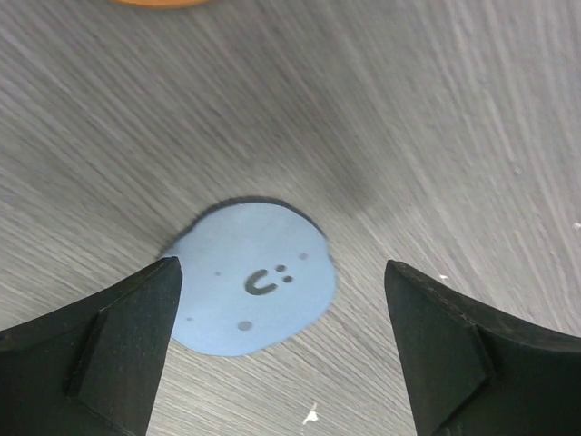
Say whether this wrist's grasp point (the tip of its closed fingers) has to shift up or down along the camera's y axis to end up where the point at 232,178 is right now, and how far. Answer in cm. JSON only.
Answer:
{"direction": "up", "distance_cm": 3.3}

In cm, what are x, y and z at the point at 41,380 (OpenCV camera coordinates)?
(-4.1, 2.7, 6.4)

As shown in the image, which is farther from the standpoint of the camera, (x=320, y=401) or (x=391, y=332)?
(x=320, y=401)

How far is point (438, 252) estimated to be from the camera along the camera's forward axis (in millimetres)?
189

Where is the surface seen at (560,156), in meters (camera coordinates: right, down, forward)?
(0.119, -0.027, 0.171)

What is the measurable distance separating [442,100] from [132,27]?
108 mm

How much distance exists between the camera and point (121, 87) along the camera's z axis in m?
0.121

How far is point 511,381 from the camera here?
0.065 m

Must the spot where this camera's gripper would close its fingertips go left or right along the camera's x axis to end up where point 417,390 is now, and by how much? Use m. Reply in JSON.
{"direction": "right", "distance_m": 0.040}

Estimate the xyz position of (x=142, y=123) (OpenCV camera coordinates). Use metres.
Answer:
(-0.049, -0.031, 0.128)

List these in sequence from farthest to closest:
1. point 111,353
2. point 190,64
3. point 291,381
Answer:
point 291,381, point 190,64, point 111,353

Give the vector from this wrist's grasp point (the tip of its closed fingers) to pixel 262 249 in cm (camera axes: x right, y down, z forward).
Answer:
(-0.8, -0.6, 1.6)

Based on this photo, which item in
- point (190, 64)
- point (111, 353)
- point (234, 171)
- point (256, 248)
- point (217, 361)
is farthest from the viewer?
point (217, 361)

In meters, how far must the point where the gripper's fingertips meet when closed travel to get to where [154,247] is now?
0.051

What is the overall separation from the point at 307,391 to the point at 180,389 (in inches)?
2.92

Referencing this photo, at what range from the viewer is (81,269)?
15.4 centimetres

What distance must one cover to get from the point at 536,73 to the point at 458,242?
7.9 cm

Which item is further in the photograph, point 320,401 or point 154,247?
point 320,401

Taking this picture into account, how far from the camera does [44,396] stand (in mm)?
65

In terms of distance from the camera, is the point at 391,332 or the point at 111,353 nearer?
the point at 111,353

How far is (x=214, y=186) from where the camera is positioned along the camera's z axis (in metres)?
0.146

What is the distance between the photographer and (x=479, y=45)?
0.447 feet

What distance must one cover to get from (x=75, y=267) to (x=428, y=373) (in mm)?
133

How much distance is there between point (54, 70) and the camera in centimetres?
11.4

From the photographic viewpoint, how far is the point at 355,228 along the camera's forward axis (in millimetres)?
170

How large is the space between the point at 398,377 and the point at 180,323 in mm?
144

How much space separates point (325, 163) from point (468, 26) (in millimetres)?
67
